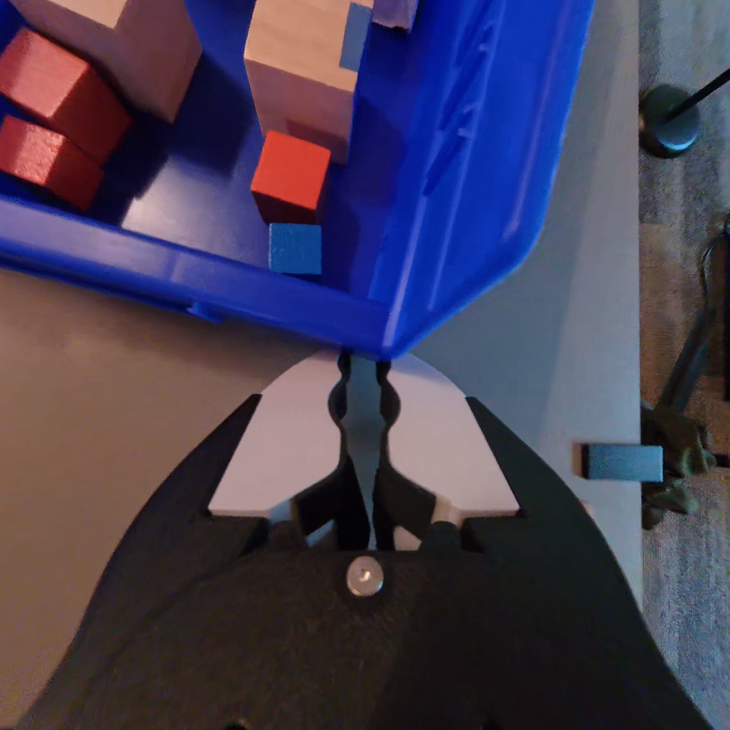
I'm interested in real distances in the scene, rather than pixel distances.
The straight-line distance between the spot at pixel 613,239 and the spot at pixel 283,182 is 6.9 inches.
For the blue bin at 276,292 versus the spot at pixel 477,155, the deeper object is the blue bin at 276,292.
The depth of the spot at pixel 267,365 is 5.6 inches.
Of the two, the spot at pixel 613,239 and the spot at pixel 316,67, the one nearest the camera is the spot at pixel 316,67.
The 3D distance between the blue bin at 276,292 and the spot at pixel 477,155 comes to 2.6 inches.
